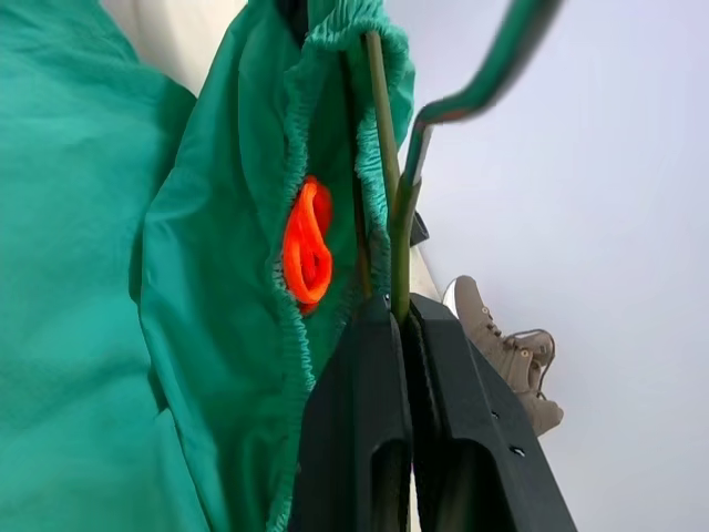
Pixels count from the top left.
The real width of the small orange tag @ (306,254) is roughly 13 millimetres.
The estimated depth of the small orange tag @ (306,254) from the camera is 136 millimetres.
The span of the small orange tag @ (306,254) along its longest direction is 44 millimetres.
